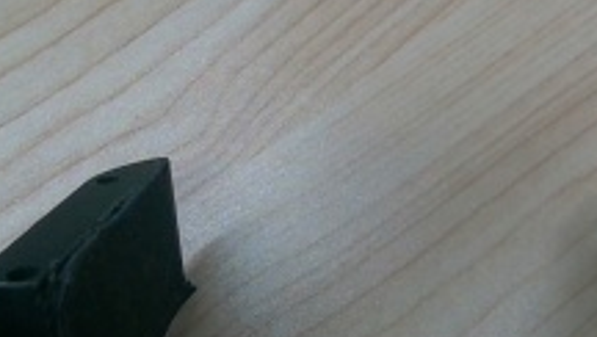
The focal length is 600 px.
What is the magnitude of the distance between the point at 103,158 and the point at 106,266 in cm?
4.8

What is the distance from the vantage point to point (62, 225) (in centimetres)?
7.8

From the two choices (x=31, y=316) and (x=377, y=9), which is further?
(x=377, y=9)

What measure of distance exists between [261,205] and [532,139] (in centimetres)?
5.4

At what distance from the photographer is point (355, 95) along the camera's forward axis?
12.2 centimetres

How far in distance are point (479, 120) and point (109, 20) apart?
0.081m

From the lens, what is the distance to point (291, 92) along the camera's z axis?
0.123 metres

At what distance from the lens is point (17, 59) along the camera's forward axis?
0.438 feet

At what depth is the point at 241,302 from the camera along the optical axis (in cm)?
10.4

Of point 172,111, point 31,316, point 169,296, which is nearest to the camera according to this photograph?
point 31,316

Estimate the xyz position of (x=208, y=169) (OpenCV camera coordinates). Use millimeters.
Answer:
(-17, 1, 117)

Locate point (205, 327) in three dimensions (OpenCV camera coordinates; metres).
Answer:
(-0.016, 0.027, 0.103)

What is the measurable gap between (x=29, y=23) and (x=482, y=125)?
3.84 inches

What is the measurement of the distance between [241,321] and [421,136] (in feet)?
0.159

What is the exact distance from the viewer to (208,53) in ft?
0.425

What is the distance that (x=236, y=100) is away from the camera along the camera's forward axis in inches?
4.87

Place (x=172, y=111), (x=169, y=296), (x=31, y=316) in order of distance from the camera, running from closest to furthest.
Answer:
(x=31, y=316), (x=169, y=296), (x=172, y=111)

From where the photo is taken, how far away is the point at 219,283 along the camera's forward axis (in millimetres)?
106

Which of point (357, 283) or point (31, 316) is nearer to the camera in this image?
point (31, 316)

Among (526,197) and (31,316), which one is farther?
(526,197)

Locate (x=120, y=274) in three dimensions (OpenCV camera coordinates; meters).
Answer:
(-0.023, 0.014, 0.080)

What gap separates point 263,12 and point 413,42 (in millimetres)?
33

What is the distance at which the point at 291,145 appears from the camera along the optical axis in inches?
4.64
